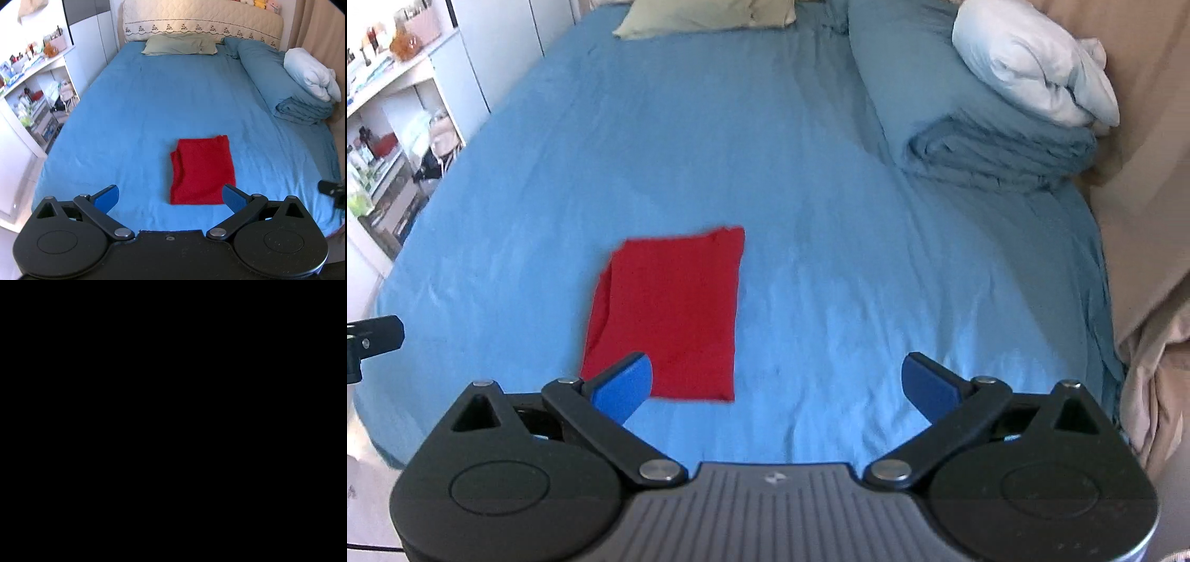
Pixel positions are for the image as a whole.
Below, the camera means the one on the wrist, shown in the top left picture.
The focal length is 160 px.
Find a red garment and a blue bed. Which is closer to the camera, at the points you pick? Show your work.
Red garment: pixel (201, 170), depth ≈ 56.8 cm
Blue bed: pixel (133, 120), depth ≈ 74.1 cm
Compare the depths: 56.8 < 74.1
Closer to the camera: red garment
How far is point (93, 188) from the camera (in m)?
0.532
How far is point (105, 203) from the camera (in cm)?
10.5
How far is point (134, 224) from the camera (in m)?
0.459
